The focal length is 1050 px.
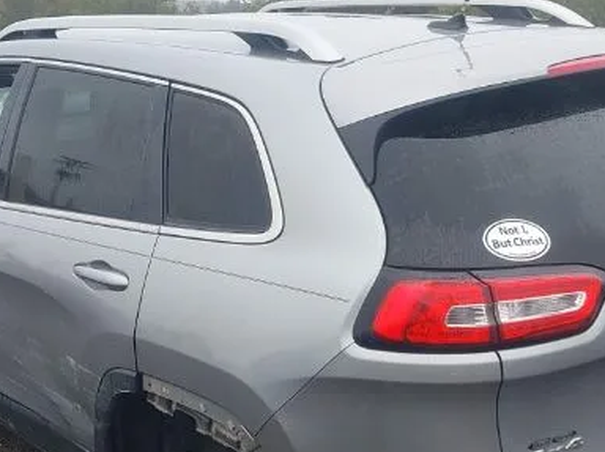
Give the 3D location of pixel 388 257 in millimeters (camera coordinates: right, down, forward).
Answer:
(199, 74, 2438)

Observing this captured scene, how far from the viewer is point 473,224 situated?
2436mm

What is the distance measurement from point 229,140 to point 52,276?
0.87 metres

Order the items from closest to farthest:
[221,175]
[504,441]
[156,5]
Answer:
[504,441] → [221,175] → [156,5]

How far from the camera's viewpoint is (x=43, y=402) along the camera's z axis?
11.9 feet

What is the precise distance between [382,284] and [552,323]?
393 millimetres

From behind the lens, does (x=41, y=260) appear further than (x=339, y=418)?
Yes

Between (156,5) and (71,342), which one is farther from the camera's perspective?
(156,5)

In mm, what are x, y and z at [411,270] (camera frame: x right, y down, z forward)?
(251, 101, 2402)

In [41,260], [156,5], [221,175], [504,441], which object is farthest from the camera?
[156,5]

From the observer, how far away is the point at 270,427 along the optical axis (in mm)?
2619

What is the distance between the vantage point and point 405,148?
2570mm

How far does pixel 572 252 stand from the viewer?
95.5 inches

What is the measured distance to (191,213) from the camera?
3.01 m

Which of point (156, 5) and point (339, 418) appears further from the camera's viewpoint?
point (156, 5)

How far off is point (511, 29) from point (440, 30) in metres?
0.22

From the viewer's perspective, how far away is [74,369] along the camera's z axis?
3367 mm

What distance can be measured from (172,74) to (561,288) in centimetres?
142

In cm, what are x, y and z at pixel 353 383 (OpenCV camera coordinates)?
(12, 37, 243)

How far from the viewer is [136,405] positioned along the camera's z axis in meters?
3.24

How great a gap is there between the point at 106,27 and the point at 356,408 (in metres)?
1.89

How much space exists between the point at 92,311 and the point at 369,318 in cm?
114

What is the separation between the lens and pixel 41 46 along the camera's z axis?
12.8 feet
